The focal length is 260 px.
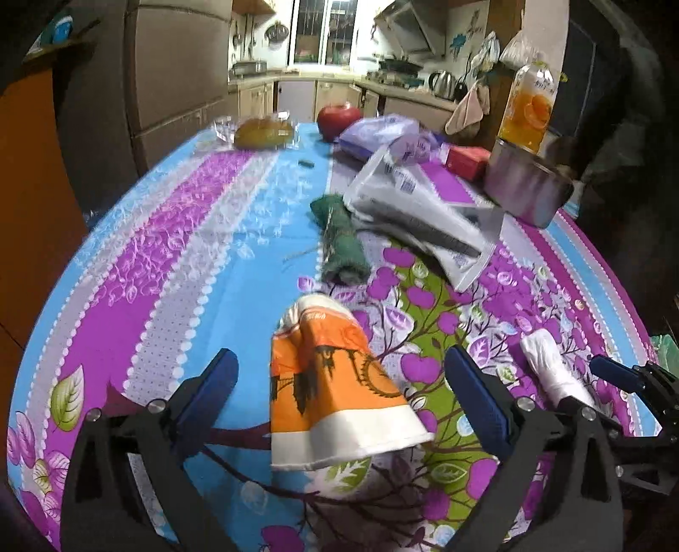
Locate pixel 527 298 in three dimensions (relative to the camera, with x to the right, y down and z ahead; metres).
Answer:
(0.164, 0.016, 0.189)

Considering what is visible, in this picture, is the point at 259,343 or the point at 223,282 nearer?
the point at 259,343

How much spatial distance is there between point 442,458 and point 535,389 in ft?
0.28

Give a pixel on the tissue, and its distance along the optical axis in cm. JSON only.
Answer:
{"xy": [552, 370], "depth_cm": 12.8}

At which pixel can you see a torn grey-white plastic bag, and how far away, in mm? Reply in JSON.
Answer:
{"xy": [425, 212], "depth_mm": 187}

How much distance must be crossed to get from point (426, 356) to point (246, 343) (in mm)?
105

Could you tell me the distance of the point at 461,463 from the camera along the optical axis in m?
0.10

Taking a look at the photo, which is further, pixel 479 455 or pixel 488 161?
pixel 488 161

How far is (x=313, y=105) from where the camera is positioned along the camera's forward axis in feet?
7.50

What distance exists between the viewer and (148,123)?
411 mm

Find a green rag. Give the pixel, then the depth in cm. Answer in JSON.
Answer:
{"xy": [340, 238], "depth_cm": 17.7}

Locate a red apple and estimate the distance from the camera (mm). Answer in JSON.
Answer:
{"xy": [340, 119], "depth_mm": 346}

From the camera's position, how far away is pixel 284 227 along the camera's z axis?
0.21 metres

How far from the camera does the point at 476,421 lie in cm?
7.7

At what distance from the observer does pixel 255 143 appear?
13.04 inches

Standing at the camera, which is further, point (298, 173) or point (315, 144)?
point (315, 144)

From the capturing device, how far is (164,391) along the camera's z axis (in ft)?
0.35

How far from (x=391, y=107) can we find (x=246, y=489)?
156.7 centimetres

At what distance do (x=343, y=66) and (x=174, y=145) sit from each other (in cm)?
298.6

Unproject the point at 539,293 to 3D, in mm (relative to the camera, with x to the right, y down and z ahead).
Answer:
(189, 12, 197)

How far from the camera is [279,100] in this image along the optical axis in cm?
221.1
